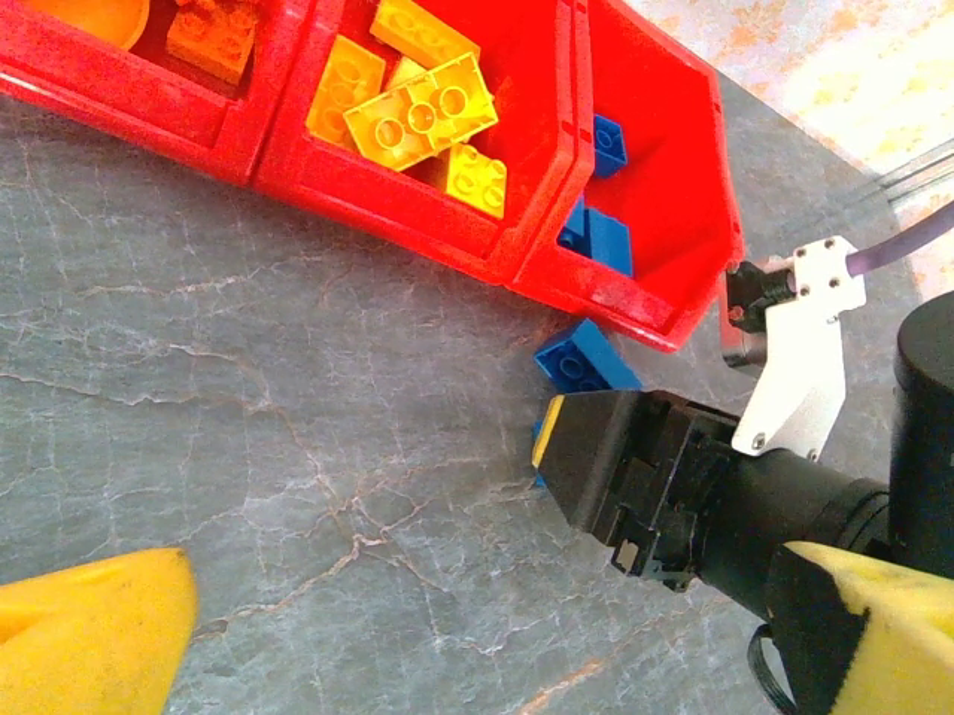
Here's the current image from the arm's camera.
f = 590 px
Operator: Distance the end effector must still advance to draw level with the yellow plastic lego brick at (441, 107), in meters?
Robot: ~0.209 m
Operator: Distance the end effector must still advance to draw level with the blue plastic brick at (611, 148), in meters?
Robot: ~0.339 m
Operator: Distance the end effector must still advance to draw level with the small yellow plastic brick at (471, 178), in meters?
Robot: ~0.209 m
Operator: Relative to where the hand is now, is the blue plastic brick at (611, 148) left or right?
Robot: right
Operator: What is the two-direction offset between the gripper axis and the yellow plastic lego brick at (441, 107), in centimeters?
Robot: left: 1.7 cm, then up: 5.9 cm
